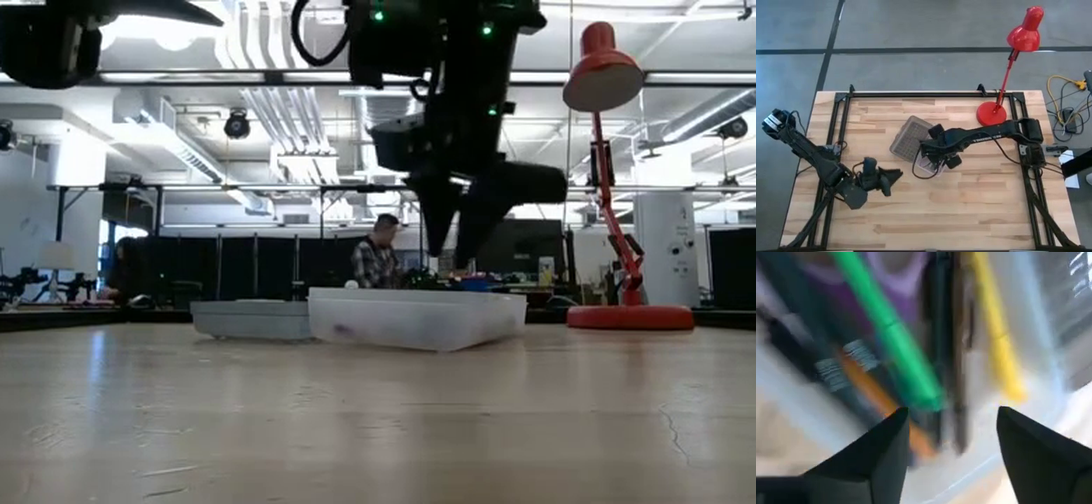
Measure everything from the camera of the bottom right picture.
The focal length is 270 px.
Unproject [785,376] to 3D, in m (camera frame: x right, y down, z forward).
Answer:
(-0.077, -0.001, 0.151)

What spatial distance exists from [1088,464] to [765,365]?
15.1cm

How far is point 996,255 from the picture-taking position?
0.503 feet

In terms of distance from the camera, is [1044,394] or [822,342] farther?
[1044,394]

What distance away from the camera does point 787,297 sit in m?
0.120

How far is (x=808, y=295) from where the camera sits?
123 mm

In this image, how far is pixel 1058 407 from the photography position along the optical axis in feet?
0.822

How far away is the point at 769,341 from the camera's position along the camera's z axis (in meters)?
0.130

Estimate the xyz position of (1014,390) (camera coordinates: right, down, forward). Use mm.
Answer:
(66, 9, 194)

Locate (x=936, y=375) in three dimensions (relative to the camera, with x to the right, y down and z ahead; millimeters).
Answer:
(8, -1, 170)

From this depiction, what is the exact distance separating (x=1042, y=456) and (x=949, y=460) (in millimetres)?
161

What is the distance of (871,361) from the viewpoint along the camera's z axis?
14.8 cm

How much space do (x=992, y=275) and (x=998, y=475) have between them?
0.624 ft

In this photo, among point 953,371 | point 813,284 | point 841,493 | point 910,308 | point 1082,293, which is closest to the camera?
point 841,493

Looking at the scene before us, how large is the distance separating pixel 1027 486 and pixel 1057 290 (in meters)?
0.161

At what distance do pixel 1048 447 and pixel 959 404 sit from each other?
4.71 inches

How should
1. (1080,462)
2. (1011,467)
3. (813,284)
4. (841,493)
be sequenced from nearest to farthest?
(841,493)
(1080,462)
(1011,467)
(813,284)

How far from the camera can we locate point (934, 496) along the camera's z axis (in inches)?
9.39

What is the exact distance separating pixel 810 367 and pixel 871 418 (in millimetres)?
48

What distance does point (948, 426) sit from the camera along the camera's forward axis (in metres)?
0.202

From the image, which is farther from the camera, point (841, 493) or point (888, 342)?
point (888, 342)

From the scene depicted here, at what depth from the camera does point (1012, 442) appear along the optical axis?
0.090m

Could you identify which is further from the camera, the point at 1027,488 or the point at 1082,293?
the point at 1082,293
